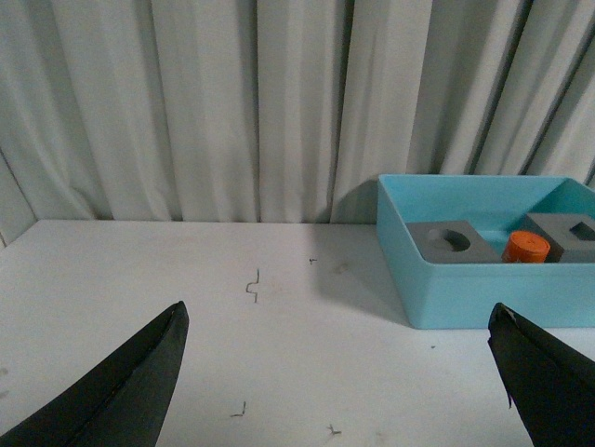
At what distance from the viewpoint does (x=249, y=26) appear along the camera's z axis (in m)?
0.480

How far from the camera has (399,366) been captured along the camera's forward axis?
0.400 m

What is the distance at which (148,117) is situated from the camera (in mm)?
540

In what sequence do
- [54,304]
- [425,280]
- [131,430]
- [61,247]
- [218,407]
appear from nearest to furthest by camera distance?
[131,430]
[218,407]
[425,280]
[54,304]
[61,247]

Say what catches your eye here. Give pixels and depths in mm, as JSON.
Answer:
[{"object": "box", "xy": [484, 294], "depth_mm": 408}]

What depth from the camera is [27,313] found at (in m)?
0.459

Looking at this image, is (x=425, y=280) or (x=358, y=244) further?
(x=358, y=244)

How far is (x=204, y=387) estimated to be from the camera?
37.5 cm

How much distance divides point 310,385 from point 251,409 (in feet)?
0.211

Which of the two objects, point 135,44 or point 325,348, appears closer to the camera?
point 325,348

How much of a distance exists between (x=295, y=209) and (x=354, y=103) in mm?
202

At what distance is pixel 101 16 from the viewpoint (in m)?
0.456

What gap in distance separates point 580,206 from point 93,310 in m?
0.710

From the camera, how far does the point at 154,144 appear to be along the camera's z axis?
566 mm

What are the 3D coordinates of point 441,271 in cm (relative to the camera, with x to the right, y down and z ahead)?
(15.0, 4.4, 38.5)

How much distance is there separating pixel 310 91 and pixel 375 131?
0.111 m

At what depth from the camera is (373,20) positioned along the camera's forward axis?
1.504ft

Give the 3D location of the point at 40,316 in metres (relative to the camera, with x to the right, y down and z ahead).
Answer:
(-0.319, 0.108, 0.456)
